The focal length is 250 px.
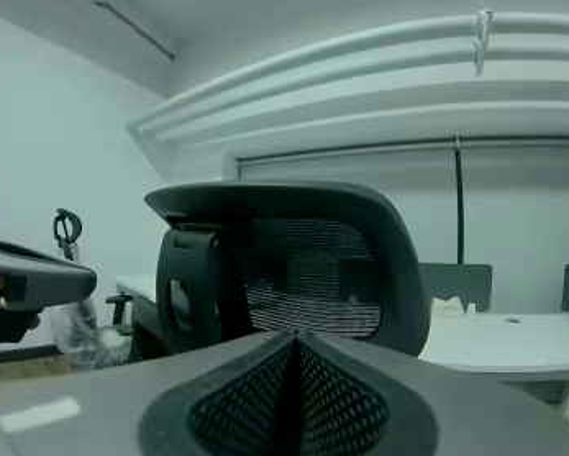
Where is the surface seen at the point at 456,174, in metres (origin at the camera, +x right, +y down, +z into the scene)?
(1.042, -0.317, 1.286)

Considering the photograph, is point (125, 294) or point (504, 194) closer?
point (504, 194)

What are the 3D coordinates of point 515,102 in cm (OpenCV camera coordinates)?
(130.4, -70.2, 97.1)

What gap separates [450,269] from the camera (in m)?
1.043

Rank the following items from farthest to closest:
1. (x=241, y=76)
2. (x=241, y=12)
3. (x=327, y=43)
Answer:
1. (x=241, y=12)
2. (x=241, y=76)
3. (x=327, y=43)

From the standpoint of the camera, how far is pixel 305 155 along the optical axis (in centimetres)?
179.7

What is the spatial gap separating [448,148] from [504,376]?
1.297m

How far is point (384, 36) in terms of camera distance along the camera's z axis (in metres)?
0.856

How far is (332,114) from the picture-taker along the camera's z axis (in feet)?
4.995

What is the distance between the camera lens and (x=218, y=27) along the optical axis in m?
2.052

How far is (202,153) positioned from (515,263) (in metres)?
2.464

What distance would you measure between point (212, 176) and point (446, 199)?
1.771 metres

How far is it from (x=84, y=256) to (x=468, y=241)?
8.792 feet

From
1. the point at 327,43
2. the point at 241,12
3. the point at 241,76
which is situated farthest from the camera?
the point at 241,12

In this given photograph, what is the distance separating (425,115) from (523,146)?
2.170 feet

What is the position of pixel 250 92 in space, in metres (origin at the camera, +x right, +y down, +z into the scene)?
(-0.223, -0.839, 1.416)

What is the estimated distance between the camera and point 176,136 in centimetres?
212.9

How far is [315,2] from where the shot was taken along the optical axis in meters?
1.535

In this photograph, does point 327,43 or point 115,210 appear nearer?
point 327,43

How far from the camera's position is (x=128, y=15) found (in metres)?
1.826

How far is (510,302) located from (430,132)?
44.26 inches

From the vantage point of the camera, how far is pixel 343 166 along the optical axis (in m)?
1.654
